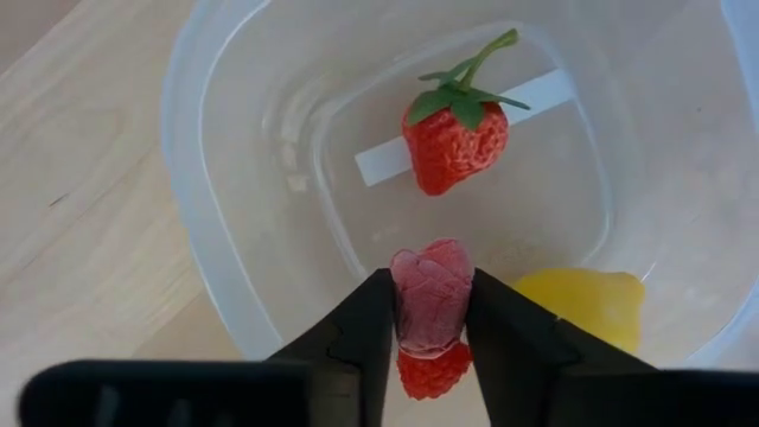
Is the tupperware at (203, 237) too far for the gripper's fingertips, given they can travel 17cm at most? Answer yes or no. -> No
If the robot picked up the strawberry at (457, 140), would it need to carry it left or right to reach the tupperware at (203, 237)? -> Left
To drag the tupperware at (203, 237) across to the strawberry at (457, 140), does it go up or down in the image? -> Up
